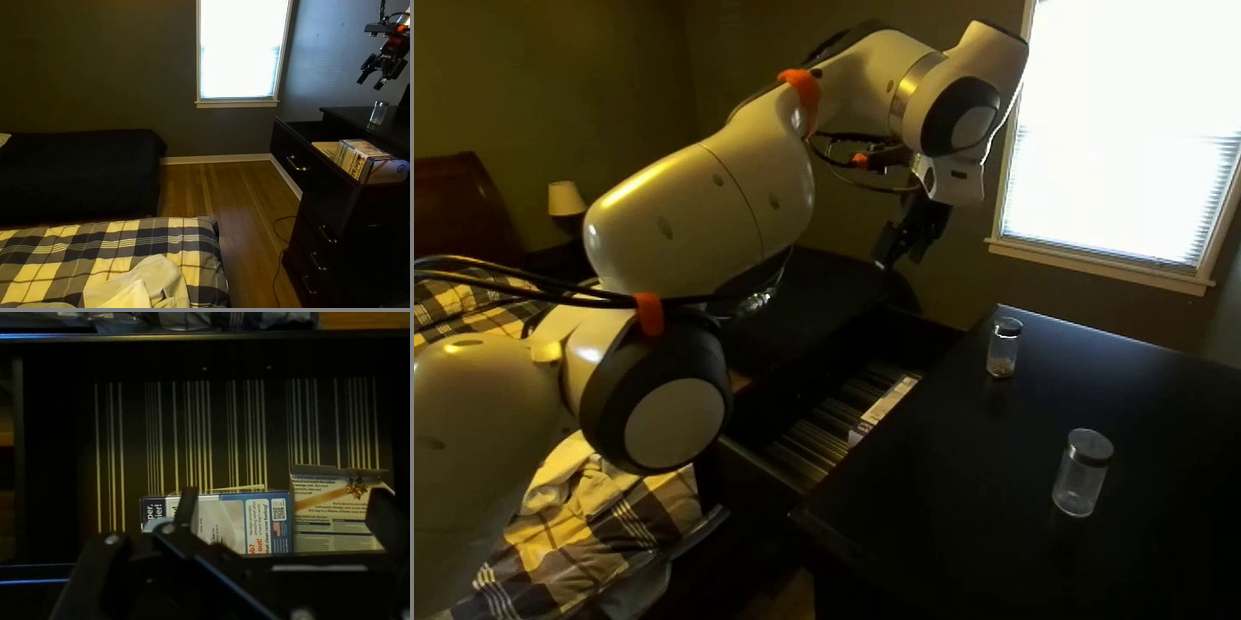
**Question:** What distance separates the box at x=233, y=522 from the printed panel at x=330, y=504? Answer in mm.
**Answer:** roughly 212 millimetres

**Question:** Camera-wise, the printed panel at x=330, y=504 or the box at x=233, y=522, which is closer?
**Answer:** the box

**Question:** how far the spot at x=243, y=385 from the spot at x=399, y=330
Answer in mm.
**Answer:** roughly 233 millimetres

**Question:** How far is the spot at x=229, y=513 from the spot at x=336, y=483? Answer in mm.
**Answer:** roughly 229 millimetres

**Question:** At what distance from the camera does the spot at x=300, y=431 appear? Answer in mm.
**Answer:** roughly 520 millimetres

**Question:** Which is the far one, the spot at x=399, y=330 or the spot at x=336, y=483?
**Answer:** the spot at x=336, y=483

